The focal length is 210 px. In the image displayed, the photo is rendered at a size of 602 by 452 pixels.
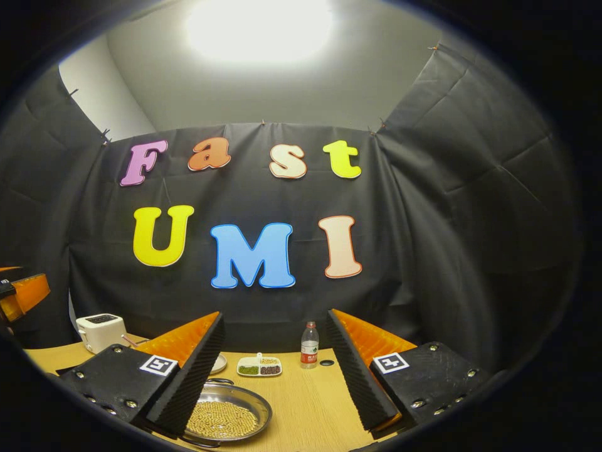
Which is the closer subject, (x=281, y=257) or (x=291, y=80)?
(x=281, y=257)

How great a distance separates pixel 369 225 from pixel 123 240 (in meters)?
1.187

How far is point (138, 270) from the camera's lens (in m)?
0.680

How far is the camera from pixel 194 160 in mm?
871

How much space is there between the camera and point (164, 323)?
647 millimetres

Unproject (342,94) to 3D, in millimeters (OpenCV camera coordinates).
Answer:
(524, -1659, 1782)

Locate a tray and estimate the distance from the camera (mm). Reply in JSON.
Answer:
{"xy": [259, 366], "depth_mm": 555}

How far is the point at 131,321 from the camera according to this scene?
1.958 feet

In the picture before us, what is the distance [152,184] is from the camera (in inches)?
31.32

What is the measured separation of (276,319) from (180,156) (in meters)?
1.017

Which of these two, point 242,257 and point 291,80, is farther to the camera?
point 291,80

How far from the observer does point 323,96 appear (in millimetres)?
1848

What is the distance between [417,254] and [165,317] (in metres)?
1.154

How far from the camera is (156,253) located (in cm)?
71.9

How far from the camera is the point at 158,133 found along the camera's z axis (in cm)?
87.2

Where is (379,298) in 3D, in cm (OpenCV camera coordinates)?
(36.4, 36.1, 80.7)

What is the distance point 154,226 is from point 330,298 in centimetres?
87.6

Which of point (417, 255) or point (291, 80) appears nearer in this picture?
point (417, 255)

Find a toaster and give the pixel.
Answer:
[100,331]
